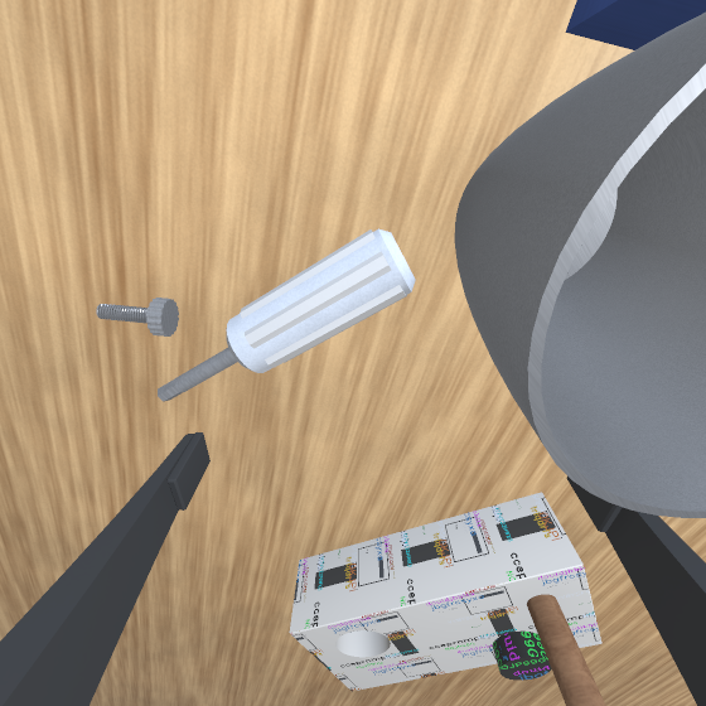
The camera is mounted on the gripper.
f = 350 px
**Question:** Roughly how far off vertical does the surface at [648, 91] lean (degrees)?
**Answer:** 1 deg.

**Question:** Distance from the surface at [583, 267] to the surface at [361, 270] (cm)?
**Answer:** 8.2 cm.

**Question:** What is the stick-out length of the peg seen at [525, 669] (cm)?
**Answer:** 1.1 cm.

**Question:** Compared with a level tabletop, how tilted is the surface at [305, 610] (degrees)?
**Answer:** 90 deg.

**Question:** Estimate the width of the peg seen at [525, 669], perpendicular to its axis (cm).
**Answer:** 2.6 cm.

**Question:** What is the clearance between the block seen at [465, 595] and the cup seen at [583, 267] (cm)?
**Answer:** 10.8 cm.

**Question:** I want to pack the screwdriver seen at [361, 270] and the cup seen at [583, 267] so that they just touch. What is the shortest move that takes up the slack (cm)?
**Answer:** 1.4 cm.

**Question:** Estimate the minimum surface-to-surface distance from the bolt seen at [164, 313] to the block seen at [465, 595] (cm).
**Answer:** 15.8 cm.

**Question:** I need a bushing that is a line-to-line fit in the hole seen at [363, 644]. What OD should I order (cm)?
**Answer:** 2.9 cm.

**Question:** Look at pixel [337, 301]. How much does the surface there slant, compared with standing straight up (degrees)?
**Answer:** 81 deg.

